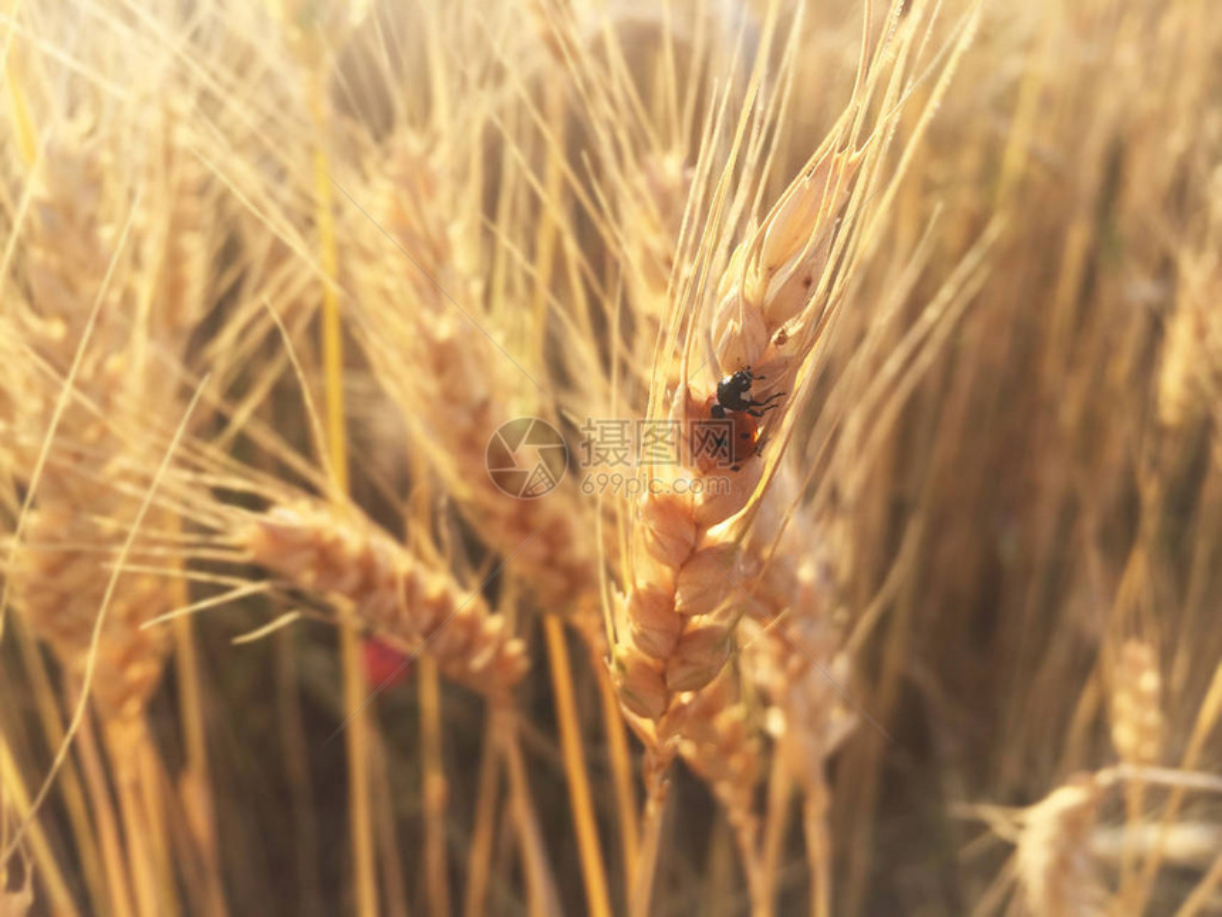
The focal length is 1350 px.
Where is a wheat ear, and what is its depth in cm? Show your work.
Pixel: (388, 590)
Edge pixels: (255, 516), (525, 673)
Span in pixels = √((525 − 255)² + (673 − 516)²) = 312 px
Real span ≈ 4.9 cm
Distance from the camera = focal length × real span ÷ span in pixels = 1350 × 4.9 ÷ 312 = 21.2 cm
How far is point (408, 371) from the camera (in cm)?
21.9
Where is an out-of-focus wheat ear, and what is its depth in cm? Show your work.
Pixel: (458, 374)
Edge pixels: (377, 182), (560, 609)
Span in pixels = √((560 − 377)² + (609 − 182)²) = 465 px
Real span ≈ 7.6 cm
Distance from the camera = focal length × real span ÷ span in pixels = 1350 × 7.6 ÷ 465 = 22.1 cm
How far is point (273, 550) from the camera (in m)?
0.207
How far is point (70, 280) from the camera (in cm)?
22.1
